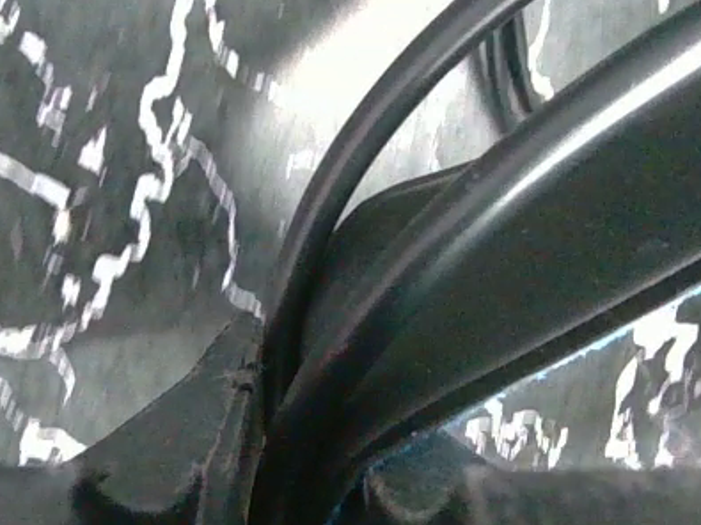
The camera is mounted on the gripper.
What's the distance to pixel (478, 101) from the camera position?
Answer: 5.7 in.
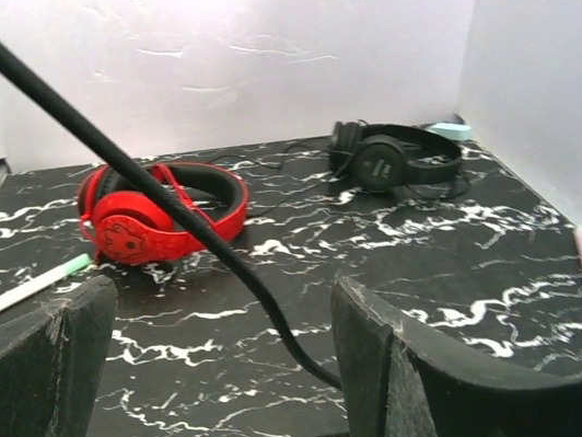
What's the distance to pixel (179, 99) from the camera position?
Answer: 27.7 in.
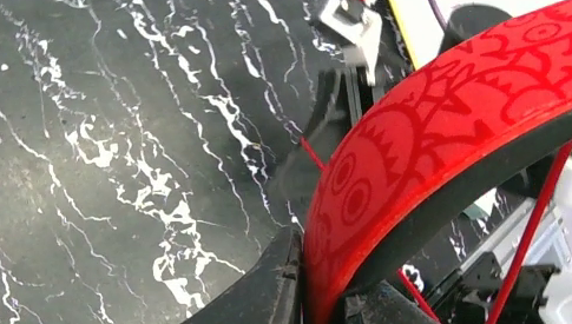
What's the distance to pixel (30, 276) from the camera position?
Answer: 16.1 in.
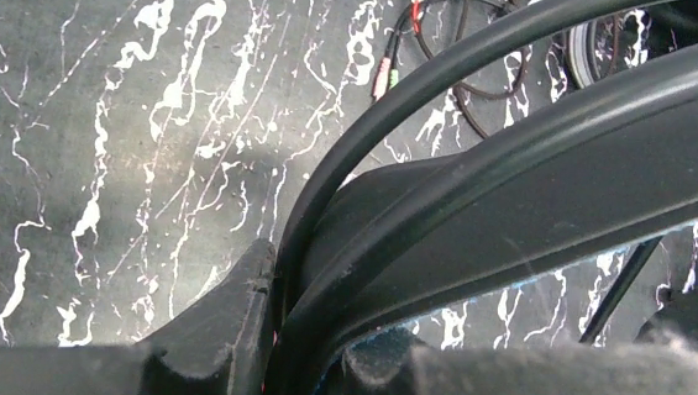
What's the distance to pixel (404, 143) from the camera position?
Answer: 18.5 in.
